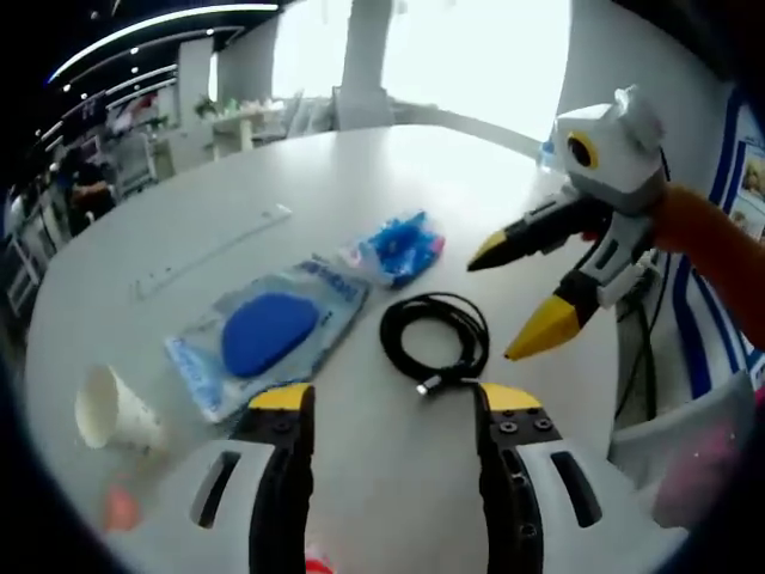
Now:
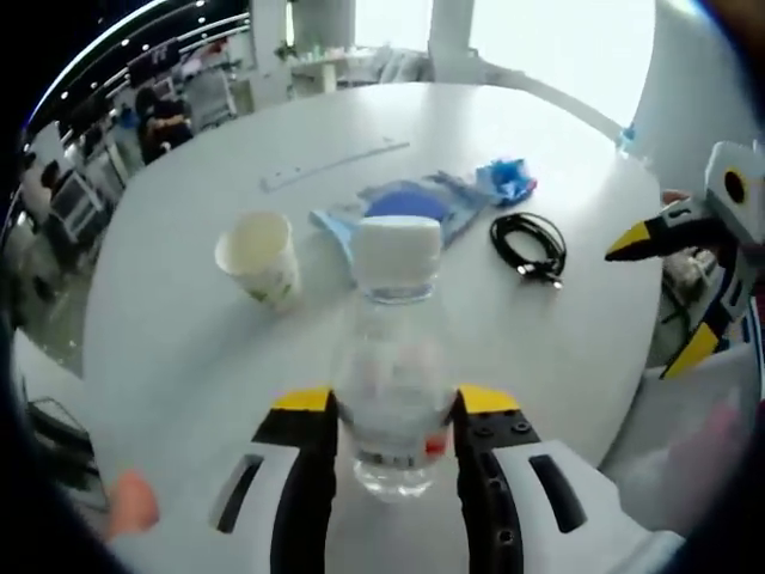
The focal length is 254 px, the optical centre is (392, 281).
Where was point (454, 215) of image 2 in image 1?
[329, 319]
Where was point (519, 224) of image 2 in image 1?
[422, 307]
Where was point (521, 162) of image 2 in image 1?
[422, 215]
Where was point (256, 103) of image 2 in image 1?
[175, 166]
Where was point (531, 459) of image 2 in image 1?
on the gripper
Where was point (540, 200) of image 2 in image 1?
[450, 264]
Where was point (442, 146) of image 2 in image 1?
[329, 212]
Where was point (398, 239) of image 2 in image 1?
moved
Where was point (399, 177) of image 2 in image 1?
[271, 269]
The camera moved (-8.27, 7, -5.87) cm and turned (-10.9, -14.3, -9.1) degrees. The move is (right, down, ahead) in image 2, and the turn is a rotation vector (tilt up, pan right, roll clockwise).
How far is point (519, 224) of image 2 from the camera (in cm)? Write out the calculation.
Match in image 1: (422, 307)
Lens distortion: too large to triangulate
Depth ~ 32.3 cm
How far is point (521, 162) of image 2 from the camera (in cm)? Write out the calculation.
Match in image 1: (422, 215)
Lens distortion: too large to triangulate
Depth ~ 38.2 cm
